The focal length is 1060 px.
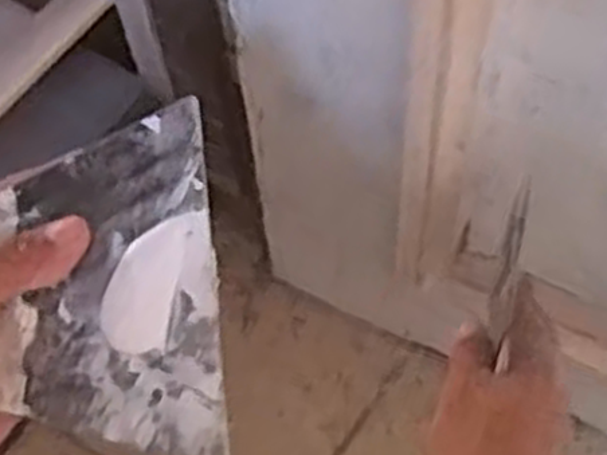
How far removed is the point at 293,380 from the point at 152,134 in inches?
15.84

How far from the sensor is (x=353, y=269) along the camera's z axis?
70.7 centimetres

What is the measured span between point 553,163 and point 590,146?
3.1cm

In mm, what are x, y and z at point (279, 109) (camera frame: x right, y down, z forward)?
(-13, -66, 598)

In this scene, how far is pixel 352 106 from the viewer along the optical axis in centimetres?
55.6

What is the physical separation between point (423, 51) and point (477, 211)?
0.182m

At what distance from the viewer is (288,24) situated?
526 millimetres

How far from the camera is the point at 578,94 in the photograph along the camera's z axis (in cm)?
48.8

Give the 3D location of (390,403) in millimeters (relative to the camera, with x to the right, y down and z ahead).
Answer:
(64, 129, 778)

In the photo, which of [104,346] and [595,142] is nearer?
[104,346]

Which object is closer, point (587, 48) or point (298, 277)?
point (587, 48)

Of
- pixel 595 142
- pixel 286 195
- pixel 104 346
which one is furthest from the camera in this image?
pixel 286 195

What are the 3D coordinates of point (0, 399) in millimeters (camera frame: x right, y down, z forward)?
(-117, 67, 413)

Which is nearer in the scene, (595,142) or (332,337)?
(595,142)

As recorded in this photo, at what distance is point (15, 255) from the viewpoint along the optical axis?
1.317ft

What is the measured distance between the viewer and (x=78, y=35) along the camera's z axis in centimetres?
80.5

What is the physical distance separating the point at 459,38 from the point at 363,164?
15.5cm

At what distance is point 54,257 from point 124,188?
3.8 cm

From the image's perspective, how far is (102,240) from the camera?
416mm

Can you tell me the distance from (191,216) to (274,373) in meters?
0.396

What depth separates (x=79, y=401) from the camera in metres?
0.406

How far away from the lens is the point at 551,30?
467 millimetres

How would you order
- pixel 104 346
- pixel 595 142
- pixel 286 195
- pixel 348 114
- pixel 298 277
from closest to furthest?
pixel 104 346, pixel 595 142, pixel 348 114, pixel 286 195, pixel 298 277
